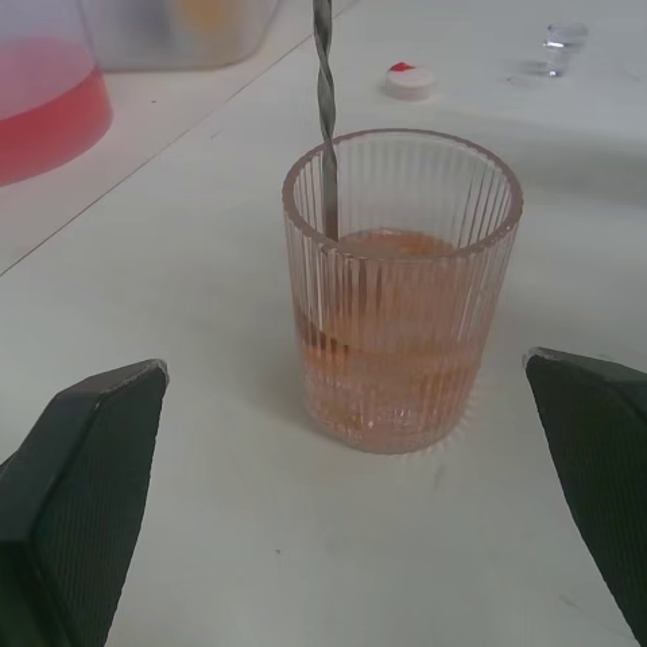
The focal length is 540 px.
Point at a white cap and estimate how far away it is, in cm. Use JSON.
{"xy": [409, 81], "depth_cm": 39.4}
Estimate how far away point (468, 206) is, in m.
0.177
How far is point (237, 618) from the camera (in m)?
0.162
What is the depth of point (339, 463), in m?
0.199
